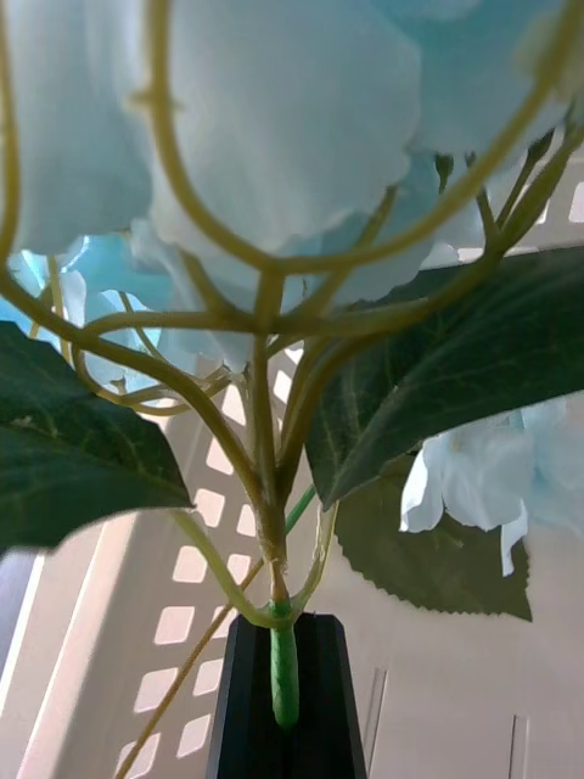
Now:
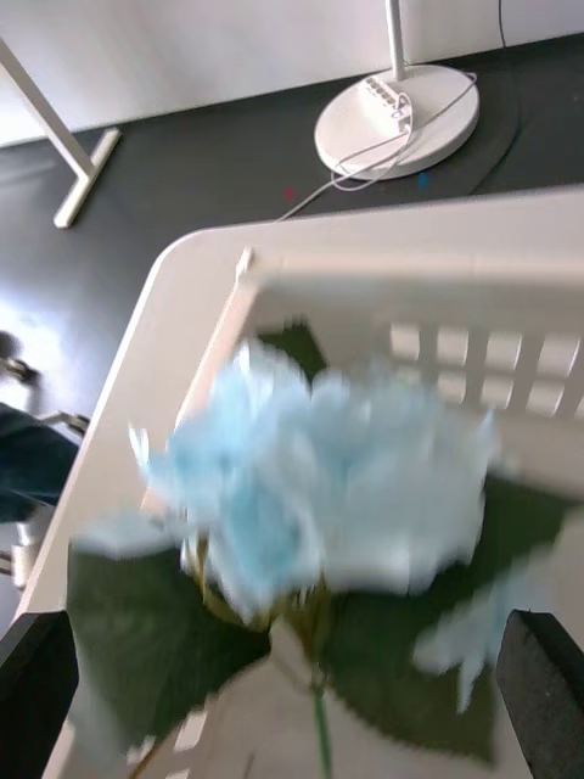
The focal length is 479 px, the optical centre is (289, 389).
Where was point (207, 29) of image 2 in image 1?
out of view
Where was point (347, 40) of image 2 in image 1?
out of view
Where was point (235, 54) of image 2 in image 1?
out of view
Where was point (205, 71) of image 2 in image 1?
out of view
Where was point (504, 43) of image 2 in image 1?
out of view
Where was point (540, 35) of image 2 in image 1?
out of view
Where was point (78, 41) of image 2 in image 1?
out of view
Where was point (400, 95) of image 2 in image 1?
out of view
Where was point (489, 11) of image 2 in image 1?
out of view
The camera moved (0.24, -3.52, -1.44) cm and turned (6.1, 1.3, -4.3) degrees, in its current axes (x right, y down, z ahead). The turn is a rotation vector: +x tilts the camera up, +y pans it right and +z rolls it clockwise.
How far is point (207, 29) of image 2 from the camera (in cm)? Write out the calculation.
Same point in image 1: out of view, so can't triangulate
Depth ≈ 179.6 cm
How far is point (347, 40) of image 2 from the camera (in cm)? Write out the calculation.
Same point in image 1: out of view, so can't triangulate
Depth ≈ 175.1 cm
